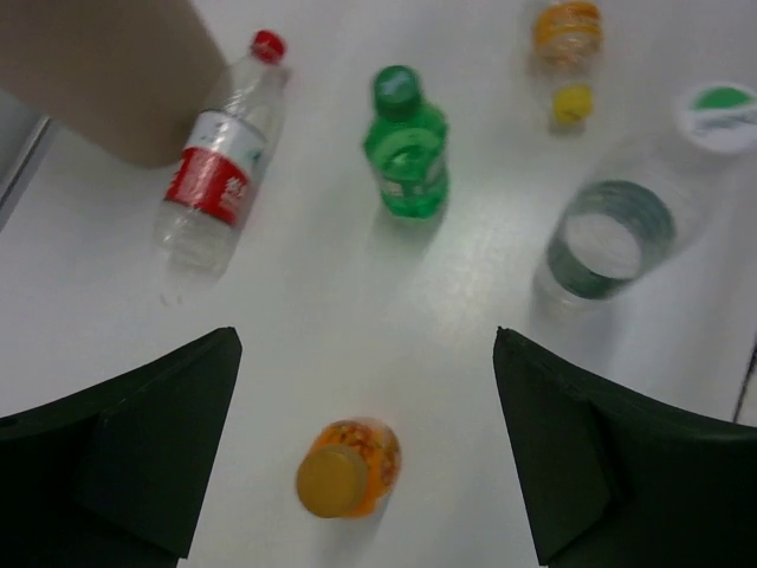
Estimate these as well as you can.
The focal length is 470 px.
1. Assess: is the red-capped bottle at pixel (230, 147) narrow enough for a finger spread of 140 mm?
Yes.
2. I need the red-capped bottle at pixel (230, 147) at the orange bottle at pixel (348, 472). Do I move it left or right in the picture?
Right.
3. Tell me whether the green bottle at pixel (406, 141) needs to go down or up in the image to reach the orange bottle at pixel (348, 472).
Down.
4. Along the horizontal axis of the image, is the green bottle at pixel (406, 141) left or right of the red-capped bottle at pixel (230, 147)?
Right.
